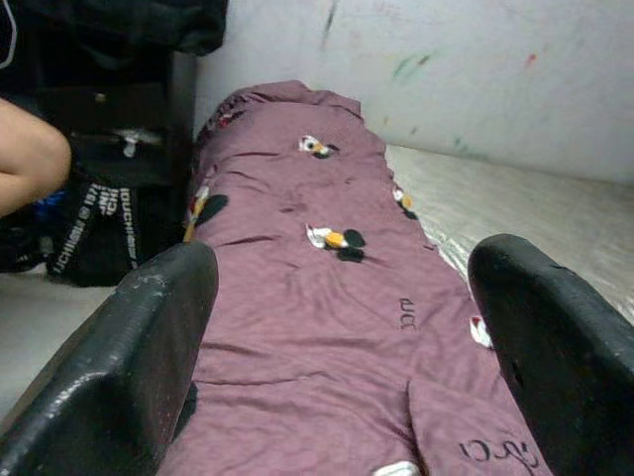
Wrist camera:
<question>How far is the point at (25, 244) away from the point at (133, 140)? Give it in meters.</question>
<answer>0.418 meters</answer>
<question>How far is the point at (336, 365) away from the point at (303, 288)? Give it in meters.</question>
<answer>0.169 meters</answer>
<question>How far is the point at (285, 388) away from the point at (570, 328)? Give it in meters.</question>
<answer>0.480 meters</answer>
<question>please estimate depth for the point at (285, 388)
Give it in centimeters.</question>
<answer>50.6 centimeters</answer>
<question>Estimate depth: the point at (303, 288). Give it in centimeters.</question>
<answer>68.7 centimeters</answer>
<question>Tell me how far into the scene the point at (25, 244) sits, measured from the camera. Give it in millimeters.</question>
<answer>1103 millimeters</answer>
